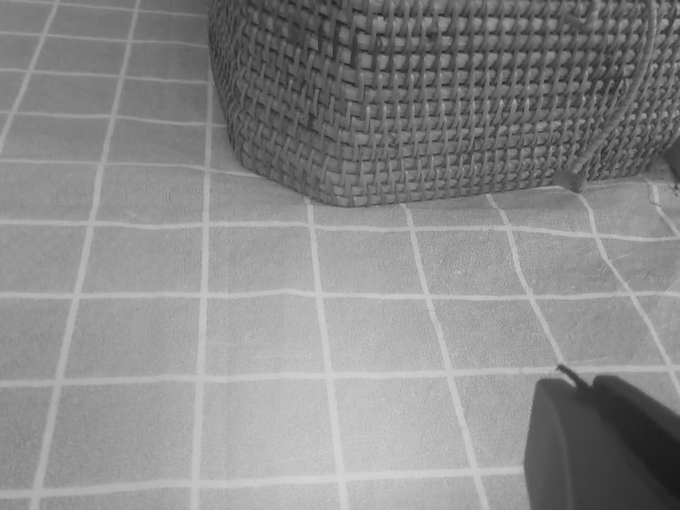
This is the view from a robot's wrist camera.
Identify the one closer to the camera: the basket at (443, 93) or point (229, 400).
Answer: point (229, 400)
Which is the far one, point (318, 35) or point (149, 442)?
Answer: point (318, 35)
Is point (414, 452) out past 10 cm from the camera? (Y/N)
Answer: Y
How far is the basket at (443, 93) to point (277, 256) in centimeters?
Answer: 9.9 cm
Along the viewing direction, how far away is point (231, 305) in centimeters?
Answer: 25.2 cm
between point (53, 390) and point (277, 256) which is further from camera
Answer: point (277, 256)
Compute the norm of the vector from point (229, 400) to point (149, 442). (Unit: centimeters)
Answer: 3.0 cm
